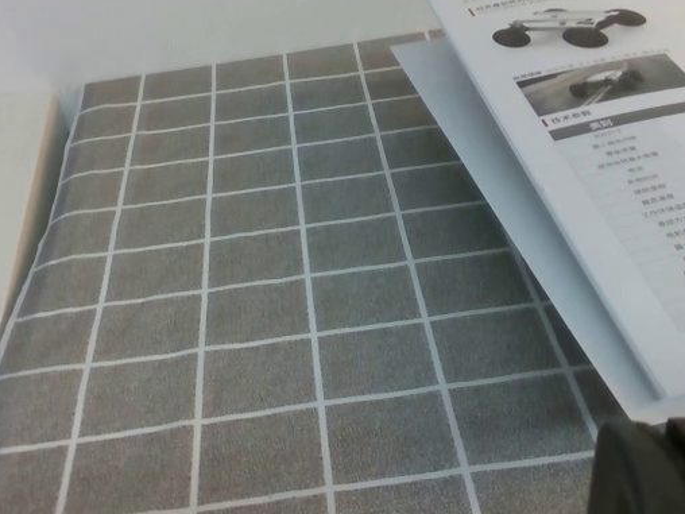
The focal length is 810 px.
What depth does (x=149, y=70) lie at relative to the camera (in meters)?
0.561

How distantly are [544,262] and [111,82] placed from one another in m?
0.359

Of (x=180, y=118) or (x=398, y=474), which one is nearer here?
(x=398, y=474)

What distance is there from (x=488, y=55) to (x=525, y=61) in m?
0.019

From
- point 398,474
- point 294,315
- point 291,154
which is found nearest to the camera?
point 398,474

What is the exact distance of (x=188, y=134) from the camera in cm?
49.8

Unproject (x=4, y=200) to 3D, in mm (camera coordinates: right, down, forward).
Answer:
(-191, -32, 462)

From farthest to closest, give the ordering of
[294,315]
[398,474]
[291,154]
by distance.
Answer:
1. [291,154]
2. [294,315]
3. [398,474]

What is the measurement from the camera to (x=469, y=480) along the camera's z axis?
0.296 metres

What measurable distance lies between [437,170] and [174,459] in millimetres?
215

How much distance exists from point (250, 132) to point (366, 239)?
128mm

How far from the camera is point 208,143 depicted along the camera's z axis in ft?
1.600

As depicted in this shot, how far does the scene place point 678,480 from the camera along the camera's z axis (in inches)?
3.58

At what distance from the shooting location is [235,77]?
0.546 metres

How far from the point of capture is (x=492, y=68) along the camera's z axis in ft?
1.304

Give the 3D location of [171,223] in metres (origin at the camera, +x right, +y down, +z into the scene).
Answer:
(-0.090, -0.018, 0.430)

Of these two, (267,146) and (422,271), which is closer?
(422,271)

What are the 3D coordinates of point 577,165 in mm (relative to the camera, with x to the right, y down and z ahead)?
(96, -37, 335)

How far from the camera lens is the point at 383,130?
0.481 meters

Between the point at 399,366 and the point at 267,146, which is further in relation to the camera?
the point at 267,146

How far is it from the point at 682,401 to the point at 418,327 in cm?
12.4

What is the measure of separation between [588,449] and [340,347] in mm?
109

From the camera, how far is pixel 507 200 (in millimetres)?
346
